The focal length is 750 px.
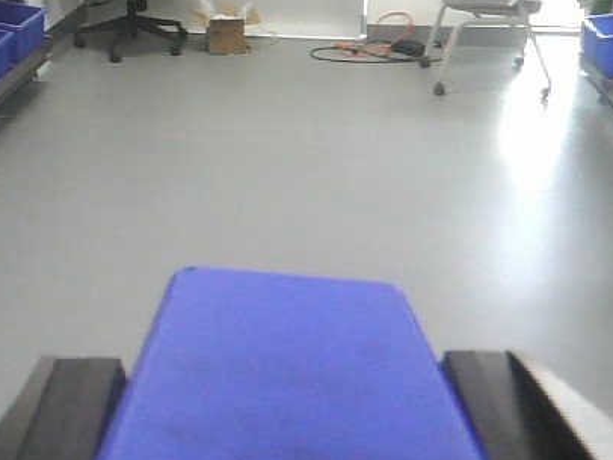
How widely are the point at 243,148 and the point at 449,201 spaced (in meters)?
0.82

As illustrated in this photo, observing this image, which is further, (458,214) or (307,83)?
(307,83)

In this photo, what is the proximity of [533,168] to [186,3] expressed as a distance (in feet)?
7.30

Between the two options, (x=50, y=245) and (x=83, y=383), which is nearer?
(x=83, y=383)

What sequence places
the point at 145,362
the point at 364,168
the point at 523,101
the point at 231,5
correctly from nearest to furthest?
the point at 145,362, the point at 364,168, the point at 523,101, the point at 231,5

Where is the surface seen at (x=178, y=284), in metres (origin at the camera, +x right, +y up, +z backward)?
(-0.020, -0.009, -0.118)

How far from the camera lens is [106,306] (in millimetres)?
1894

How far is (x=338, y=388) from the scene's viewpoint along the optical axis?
0.09 meters

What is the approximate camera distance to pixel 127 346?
1.76 meters

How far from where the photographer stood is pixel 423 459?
0.266ft

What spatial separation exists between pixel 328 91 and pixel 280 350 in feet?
10.95

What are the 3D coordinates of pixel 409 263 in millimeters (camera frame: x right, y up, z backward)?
(289, -92, -2106)

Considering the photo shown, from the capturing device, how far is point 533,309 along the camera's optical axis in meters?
1.92

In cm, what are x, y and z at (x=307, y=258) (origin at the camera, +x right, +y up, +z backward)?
(0.1, -8.1, -212.1)

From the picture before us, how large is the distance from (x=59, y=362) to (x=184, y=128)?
2.92m

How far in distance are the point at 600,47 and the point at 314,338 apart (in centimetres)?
310.2

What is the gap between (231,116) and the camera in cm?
307.9

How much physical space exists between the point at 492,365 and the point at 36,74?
3.77 meters

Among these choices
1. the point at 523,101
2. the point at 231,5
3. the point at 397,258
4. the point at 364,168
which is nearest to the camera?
the point at 397,258

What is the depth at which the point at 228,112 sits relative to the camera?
3130mm

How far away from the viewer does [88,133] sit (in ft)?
9.53

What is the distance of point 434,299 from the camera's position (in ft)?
6.41

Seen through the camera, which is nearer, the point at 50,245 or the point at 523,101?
the point at 50,245
